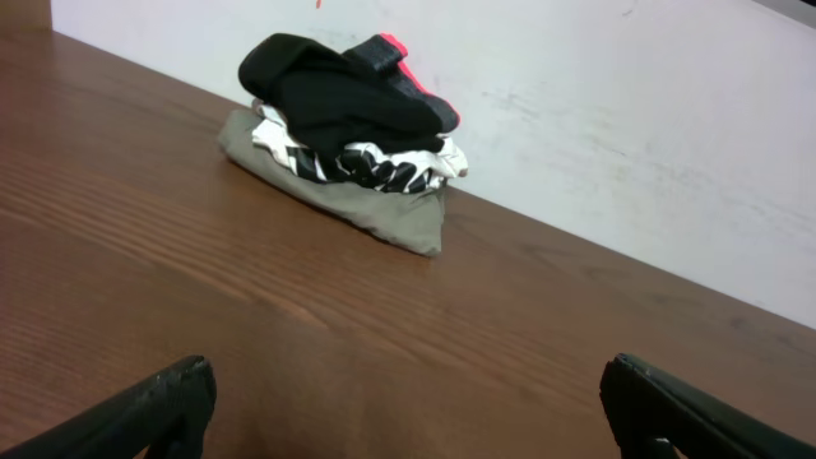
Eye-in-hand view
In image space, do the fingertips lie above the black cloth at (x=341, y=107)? no
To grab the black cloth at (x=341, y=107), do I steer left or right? left
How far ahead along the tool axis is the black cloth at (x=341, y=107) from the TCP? 0.360 meters
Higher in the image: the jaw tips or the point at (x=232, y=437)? the jaw tips
